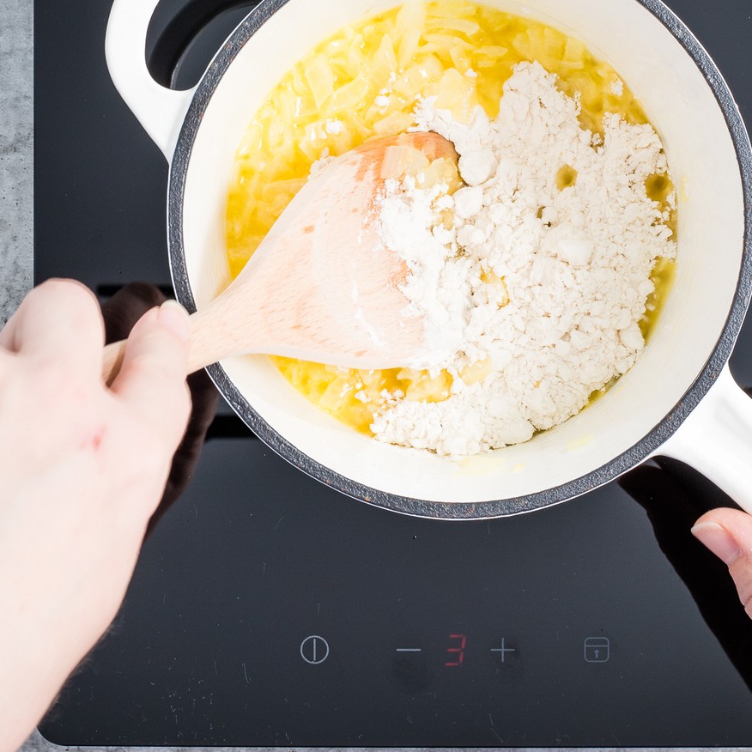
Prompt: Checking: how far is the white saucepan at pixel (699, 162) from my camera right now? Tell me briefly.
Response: It's 36.0 cm away.

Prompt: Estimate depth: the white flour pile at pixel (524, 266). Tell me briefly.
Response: Roughly 37.0 cm from the viewpoint.

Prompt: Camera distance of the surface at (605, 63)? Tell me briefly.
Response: That's 38.6 cm.

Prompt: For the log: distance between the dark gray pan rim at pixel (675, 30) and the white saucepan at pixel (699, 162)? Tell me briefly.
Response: Somewhere around 5.1 cm.

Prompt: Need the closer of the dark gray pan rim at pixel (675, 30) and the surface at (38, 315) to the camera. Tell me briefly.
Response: The closer one is the surface at (38, 315).

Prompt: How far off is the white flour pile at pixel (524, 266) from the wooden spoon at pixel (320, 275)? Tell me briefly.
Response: I'd say 6.9 cm.

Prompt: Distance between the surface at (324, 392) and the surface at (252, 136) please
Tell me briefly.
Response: They're about 9.3 cm apart.

